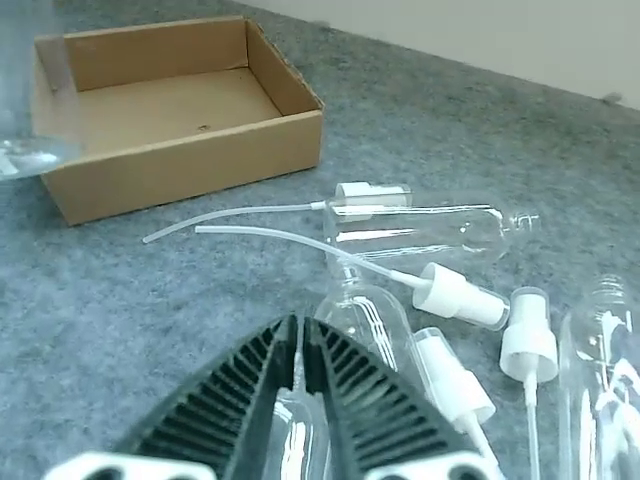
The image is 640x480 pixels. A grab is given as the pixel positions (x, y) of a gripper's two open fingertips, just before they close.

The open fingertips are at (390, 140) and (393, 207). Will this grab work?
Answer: No

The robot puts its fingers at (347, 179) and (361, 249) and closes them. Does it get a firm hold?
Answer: Yes

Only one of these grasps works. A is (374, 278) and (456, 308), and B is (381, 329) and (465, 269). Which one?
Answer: B

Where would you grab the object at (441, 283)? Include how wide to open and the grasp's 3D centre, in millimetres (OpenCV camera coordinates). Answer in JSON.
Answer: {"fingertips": [[395, 265], [568, 358]], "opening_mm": 89, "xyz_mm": [70, 33, 220]}

